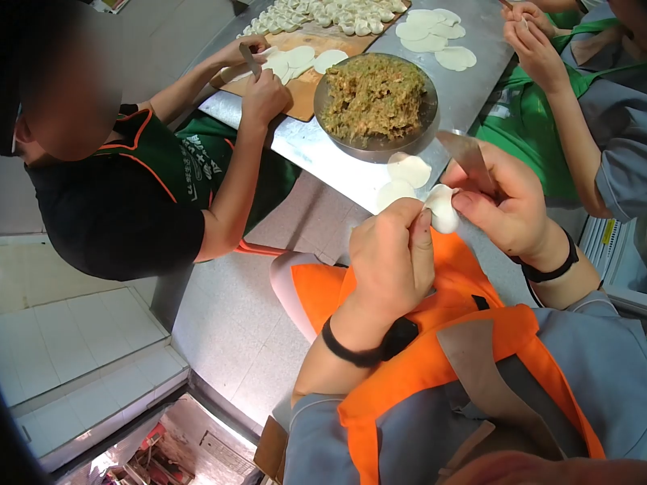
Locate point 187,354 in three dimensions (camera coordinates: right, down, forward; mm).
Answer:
(-916, 710, 1338)

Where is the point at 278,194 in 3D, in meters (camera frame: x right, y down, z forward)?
(-0.129, -0.138, 0.695)

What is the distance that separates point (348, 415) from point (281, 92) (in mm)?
518

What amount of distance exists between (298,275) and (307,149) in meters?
0.307

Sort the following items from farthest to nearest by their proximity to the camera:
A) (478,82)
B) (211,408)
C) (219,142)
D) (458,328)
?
(211,408) → (219,142) → (478,82) → (458,328)

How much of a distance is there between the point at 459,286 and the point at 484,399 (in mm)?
302

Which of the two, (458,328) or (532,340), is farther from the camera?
(458,328)

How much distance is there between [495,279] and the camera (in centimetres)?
91.5

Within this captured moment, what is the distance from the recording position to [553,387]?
112 mm

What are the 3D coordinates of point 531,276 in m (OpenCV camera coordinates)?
(0.253, 0.040, 0.223)

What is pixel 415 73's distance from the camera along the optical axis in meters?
0.303

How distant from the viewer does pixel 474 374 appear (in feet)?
0.518

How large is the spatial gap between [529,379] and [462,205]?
0.577 feet

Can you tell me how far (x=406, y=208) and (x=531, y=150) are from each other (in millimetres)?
469

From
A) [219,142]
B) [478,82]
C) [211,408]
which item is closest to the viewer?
[478,82]

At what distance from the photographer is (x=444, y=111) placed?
0.400m

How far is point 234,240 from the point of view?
459mm

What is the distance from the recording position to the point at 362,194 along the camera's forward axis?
44.2 centimetres

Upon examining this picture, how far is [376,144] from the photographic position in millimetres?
429

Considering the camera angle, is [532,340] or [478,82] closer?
[532,340]

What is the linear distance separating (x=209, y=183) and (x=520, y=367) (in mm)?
621

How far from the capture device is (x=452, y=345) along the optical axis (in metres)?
0.211

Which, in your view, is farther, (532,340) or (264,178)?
(264,178)
